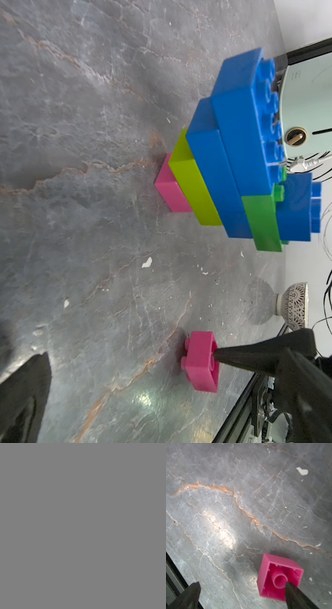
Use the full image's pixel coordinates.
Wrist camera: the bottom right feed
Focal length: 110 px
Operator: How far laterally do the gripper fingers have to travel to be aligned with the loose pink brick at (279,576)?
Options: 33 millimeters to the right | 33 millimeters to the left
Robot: 33 millimeters to the right
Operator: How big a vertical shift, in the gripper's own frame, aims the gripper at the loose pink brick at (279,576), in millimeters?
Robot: 5 millimeters up
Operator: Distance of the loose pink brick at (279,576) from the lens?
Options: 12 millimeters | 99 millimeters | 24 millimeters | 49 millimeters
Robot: 99 millimeters
